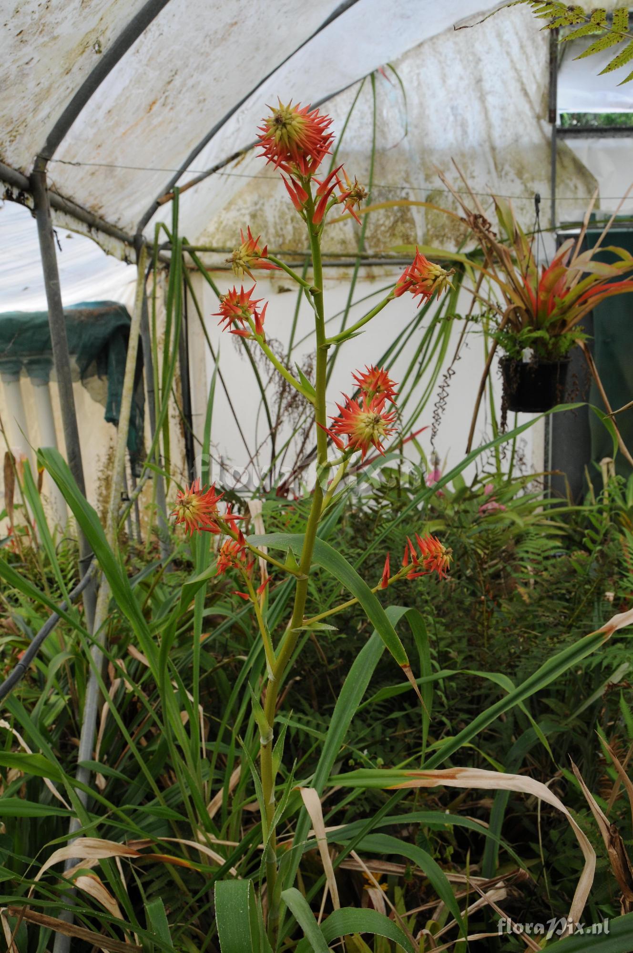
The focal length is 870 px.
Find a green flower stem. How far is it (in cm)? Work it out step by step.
Pixel: (306, 559)
Edges: (271, 942), (306, 182)
Size in the image = sqrt((306 - 271)**2 + (942 - 182)**2) = 761 px
Physical size ~ 111.0 cm
Depth = focal length * physical size / size in the image = 870 * 111.0 / 761 = 126.9 cm
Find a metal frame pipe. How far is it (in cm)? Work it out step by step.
Pixel: (61, 359)
Edges: (38, 168), (91, 626)
Size in the image = sqrt((91 - 38)**2 + (626 - 168)**2) = 461 px
Physical size ~ 136.7 cm
Depth = focal length * physical size / size in the image = 870 * 136.7 / 461 = 258.0 cm
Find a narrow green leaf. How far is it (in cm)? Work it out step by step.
Pixel: (346, 580)
Edges: (268, 532), (407, 656)
Size in the image = sqrt((407 - 268)**2 + (656 - 532)**2) = 186 px
Physical size ~ 26.1 cm
Depth = focal length * physical size / size in the image = 870 * 26.1 / 186 = 122.1 cm
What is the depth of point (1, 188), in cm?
241.3
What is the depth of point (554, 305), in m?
2.89
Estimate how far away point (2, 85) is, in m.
2.20
